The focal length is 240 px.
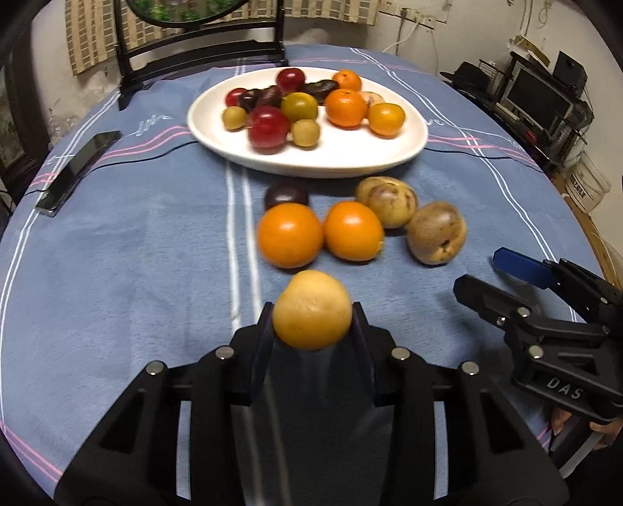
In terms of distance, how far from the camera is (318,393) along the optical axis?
10.7cm

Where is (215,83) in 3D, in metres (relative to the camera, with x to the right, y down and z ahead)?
(-0.165, -0.282, 0.318)

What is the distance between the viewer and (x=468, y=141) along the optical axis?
0.854ft

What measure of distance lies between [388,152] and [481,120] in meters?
0.320

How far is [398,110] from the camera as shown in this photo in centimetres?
20.8

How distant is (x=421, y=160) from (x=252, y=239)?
18.9 centimetres

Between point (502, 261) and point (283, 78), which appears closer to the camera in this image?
point (502, 261)

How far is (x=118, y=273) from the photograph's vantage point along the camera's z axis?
0.128 m

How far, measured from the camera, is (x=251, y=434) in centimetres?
9.1

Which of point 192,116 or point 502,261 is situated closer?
point 502,261

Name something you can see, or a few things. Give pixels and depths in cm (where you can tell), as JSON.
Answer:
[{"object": "plate", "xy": [389, 156]}, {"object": "yellow fruit", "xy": [312, 310], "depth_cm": 9.8}]

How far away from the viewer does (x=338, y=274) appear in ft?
0.474

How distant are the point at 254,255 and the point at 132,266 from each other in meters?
0.091

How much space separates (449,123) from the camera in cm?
28.6

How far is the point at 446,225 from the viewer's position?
0.129 metres

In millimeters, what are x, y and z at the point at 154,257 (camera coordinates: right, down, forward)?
(-107, 7, 138)

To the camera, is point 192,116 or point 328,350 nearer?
point 328,350

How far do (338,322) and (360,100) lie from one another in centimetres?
22.1
